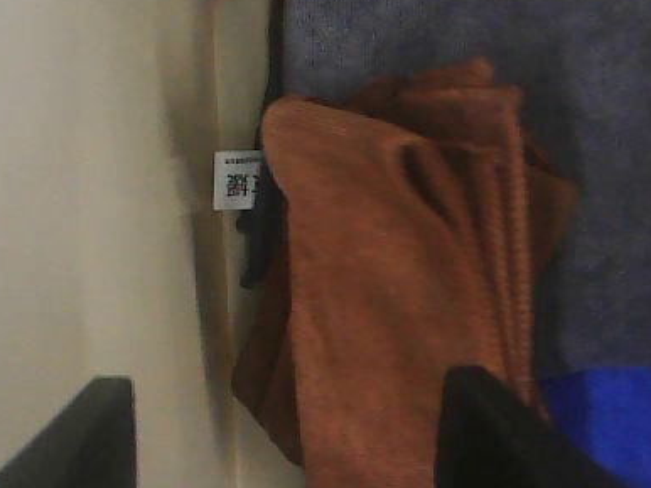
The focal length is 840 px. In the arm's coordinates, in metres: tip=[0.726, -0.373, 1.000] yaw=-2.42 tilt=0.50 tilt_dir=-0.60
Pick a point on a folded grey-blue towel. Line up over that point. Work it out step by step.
Folded grey-blue towel: pixel (582, 58)
Going straight down, the gripper lands at: (331, 367)
Offset right in the picture ≈ 0.091 m
Offset up in the picture ≈ 0.113 m
Picture right, in the arm's axes = (cos(yaw), sin(yaw)) = (cos(-2.42), sin(-2.42)) = (-0.751, -0.661)
Picture up, in the arm's axes = (-sin(yaw), cos(yaw)) = (0.661, -0.751)
Move = offset right × picture right + offset up × picture up = 0.091 × (-0.751, -0.661) + 0.113 × (0.661, -0.751) = (0.006, -0.145) m
Target = tip + move = (0.726, -0.373) + (0.006, -0.145) = (0.732, -0.518) m
Length of the move = √(0.006² + (-0.145)²) = 0.145 m
Lined up before moving (within 0.02 m)? 0.145 ≥ 0.02, so no
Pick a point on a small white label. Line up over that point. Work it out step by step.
Small white label: pixel (233, 183)
Going straight down, the gripper lands at: (331, 367)
Offset right in the picture ≈ -0.045 m
Offset up in the picture ≈ 0.074 m
Picture right, in the arm's axes = (cos(yaw), sin(yaw)) = (cos(-2.42), sin(-2.42)) = (-0.751, -0.661)
Picture up, in the arm's axes = (-sin(yaw), cos(yaw)) = (0.661, -0.751)
Move = offset right × picture right + offset up × picture up = -0.045 × (-0.751, -0.661) + 0.074 × (0.661, -0.751) = (0.083, -0.026) m
Target = tip + move = (0.726, -0.373) + (0.083, -0.026) = (0.809, -0.399) m
Length of the move = √(0.083² + (-0.026)²) = 0.087 m
Lined up before moving (within 0.02 m)? 0.087 ≥ 0.02, so no
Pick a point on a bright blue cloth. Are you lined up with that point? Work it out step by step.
Bright blue cloth: pixel (650, 463)
Going straight down, the gripper lands at: (331, 367)
Offset right in the picture ≈ 0.113 m
Offset up in the picture ≈ -0.035 m
Picture right, in the arm's axes = (cos(yaw), sin(yaw)) = (cos(-2.42), sin(-2.42)) = (-0.751, -0.661)
Picture up, in the arm's axes = (-sin(yaw), cos(yaw)) = (0.661, -0.751)
Move = offset right × picture right + offset up × picture up = 0.113 × (-0.751, -0.661) + (-0.035) × (0.661, -0.751) = (-0.108, -0.048) m
Target = tip + move = (0.726, -0.373) + (-0.108, -0.048) = (0.618, -0.421) m
Length of the move = √((-0.108)² + (-0.048)²) = 0.118 m
Lined up (within 0.02 m)? 0.118 ≥ 0.02, so no
